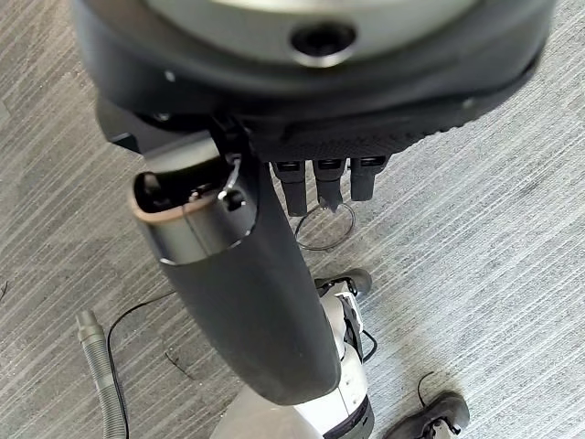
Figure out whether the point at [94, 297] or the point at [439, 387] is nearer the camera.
The point at [439, 387]

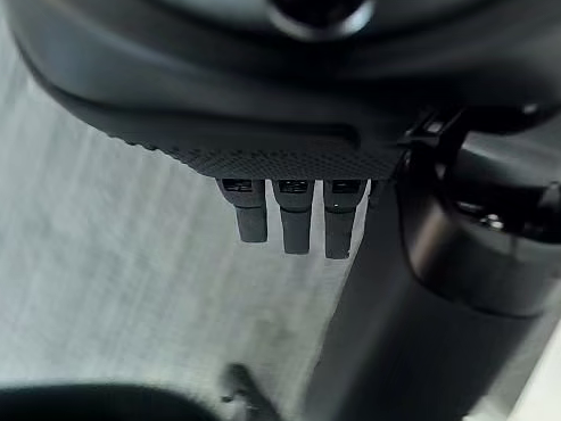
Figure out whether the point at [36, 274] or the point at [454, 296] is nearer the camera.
The point at [454, 296]

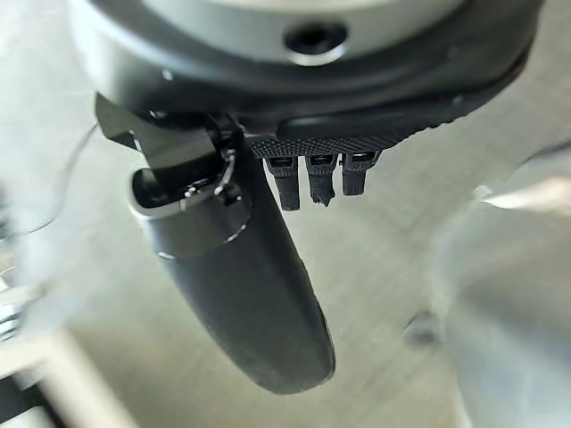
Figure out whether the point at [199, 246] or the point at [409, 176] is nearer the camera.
The point at [199, 246]

